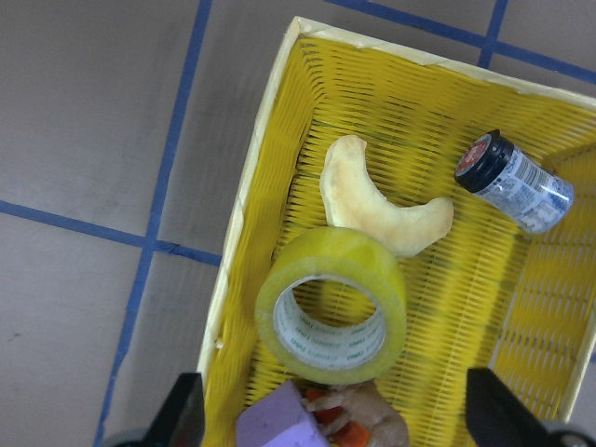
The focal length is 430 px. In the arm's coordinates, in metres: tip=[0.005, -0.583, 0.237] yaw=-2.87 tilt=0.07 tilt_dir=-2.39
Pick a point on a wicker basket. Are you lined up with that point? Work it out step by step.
Wicker basket: at (501, 297)
Spot straight below the gripper: (301, 272)
Gap right in the image ≈ 0.177 m
Gap up in the image ≈ -0.028 m
Image right, in the arm's axes = (cos(yaw), sin(yaw)) = (cos(-2.87), sin(-2.87)) = (-0.963, -0.268)
Image up, in the arm's axes = (-sin(yaw), cos(yaw)) = (0.268, -0.963)
Move = gap right × image right + gap up × image up = 0.177 × (-0.963, -0.268) + (-0.028) × (0.268, -0.963) = (-0.178, -0.020) m
New position = tip + move = (0.005, -0.583) + (-0.178, -0.020) = (-0.173, -0.603) m
Length of the move = √((-0.178)² + (-0.020)²) = 0.179 m
Lined up (within 0.02 m)? 0.179 ≥ 0.02, so no
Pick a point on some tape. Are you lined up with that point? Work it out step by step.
Tape: at (323, 353)
Spot straight below the gripper: (301, 272)
Gap right in the image ≈ 0.013 m
Gap up in the image ≈ -0.058 m
Image right, in the arm's axes = (cos(yaw), sin(yaw)) = (cos(-2.87), sin(-2.87)) = (-0.963, -0.268)
Image up, in the arm's axes = (-sin(yaw), cos(yaw)) = (0.268, -0.963)
Move = gap right × image right + gap up × image up = 0.013 × (-0.963, -0.268) + (-0.058) × (0.268, -0.963) = (-0.028, 0.052) m
New position = tip + move = (0.005, -0.583) + (-0.028, 0.052) = (-0.023, -0.531) m
Length of the move = √((-0.028)² + 0.052²) = 0.059 m
Lined up (within 0.02 m)? 0.059 ≥ 0.02, so no
